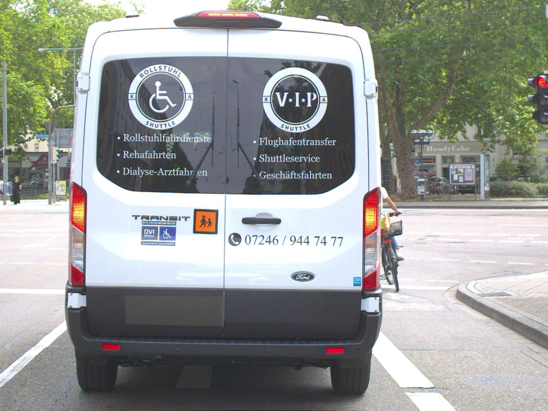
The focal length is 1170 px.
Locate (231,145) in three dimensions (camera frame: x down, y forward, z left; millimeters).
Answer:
(-361, 7102, 259)

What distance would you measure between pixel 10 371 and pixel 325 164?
343 cm

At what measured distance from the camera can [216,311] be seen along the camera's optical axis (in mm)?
7101

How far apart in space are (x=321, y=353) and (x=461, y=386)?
191 cm

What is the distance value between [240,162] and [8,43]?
73.5 metres

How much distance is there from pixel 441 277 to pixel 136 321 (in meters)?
12.1

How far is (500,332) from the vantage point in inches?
466

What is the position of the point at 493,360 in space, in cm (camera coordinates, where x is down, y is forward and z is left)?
(131, 1006, -187)

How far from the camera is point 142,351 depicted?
7015mm

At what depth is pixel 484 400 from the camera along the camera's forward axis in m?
8.23

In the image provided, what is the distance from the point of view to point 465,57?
2567 inches

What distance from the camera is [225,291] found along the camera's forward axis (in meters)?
7.05

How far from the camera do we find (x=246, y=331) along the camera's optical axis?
7.10 meters

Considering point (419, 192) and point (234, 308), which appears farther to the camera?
point (419, 192)

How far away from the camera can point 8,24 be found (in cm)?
7763

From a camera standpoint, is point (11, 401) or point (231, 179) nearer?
point (231, 179)

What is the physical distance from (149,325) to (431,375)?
298 cm

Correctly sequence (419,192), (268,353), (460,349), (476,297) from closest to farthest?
(268,353), (460,349), (476,297), (419,192)

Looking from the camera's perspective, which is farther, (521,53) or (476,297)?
(521,53)

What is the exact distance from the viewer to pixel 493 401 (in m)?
8.20

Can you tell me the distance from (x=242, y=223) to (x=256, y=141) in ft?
1.64

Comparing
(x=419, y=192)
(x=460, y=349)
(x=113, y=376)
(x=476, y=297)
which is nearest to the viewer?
(x=113, y=376)

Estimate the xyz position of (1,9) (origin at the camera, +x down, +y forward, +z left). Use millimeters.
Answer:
(-13166, 79007, 18449)
